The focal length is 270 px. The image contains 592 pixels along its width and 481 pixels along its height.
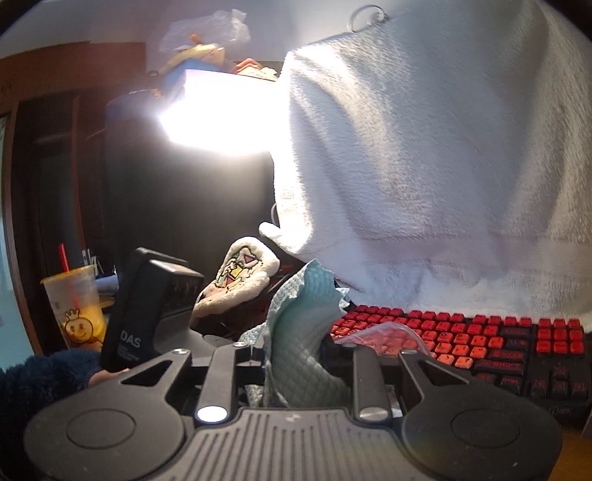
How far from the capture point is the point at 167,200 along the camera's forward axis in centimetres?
43.5

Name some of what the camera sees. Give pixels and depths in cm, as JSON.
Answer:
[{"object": "yellow drink cup", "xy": [74, 310], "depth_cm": 26.5}]

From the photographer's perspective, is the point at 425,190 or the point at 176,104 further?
the point at 176,104

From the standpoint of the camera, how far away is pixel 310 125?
0.362 metres

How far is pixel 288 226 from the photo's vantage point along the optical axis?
1.464 feet

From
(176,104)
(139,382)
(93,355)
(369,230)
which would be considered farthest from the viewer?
(176,104)

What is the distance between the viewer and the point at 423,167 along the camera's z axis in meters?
0.282

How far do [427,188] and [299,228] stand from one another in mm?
193

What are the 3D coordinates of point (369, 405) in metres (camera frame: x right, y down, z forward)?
(0.019, 0.033, 0.060)

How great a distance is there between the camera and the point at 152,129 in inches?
15.56

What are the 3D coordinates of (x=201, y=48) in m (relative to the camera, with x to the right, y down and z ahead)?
(-0.202, -0.486, 0.434)

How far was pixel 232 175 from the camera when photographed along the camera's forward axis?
505 millimetres

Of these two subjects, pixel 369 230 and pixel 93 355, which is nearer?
pixel 93 355

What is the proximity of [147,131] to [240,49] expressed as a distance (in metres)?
0.348

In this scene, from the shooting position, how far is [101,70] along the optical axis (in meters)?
1.182

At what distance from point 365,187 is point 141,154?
1.218 ft

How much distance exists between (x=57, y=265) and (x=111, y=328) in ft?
5.787

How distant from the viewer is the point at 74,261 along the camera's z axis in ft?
4.129
